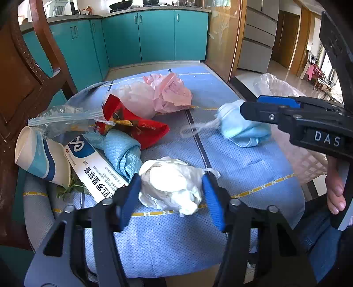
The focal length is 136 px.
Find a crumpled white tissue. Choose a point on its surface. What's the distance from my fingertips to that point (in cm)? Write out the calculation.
Where the fingertips would meet: pixel (170, 177), depth ≈ 13.1 cm
Crumpled white tissue: pixel (169, 183), depth ≈ 10.6 cm
Forward = object depth - fingertip depth = 10.6 - 13.1 = -2.5 cm
Right of the fingertips ≈ -0.1 cm
Down from the fingertips ≈ -0.2 cm
Straight-line distance = √(forward² + right² + down²) = √((-2.5)² + (-0.1)² + (-0.2)²) = 2.5 cm
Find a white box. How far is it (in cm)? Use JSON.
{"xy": [96, 170], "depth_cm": 13.9}
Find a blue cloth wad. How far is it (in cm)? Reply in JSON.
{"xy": [123, 152], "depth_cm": 13.9}
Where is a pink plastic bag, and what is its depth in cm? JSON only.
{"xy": [167, 93], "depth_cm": 16.8}
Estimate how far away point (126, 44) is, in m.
1.24
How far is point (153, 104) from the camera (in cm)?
17.4
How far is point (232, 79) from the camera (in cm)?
128.2
